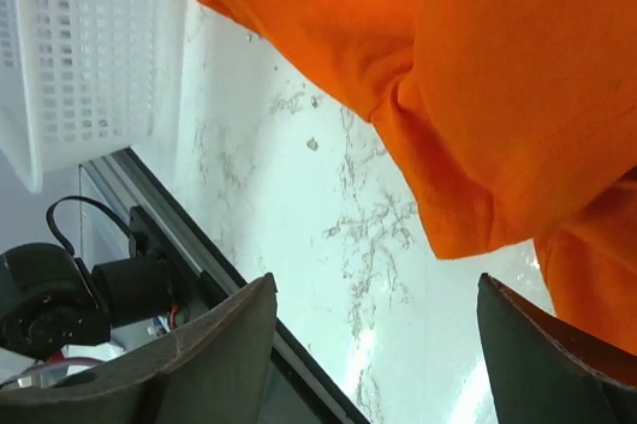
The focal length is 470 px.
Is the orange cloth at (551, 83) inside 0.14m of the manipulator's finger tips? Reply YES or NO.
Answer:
YES
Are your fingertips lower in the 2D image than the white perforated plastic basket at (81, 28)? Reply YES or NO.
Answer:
YES
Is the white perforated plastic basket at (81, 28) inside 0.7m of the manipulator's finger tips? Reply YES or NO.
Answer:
YES
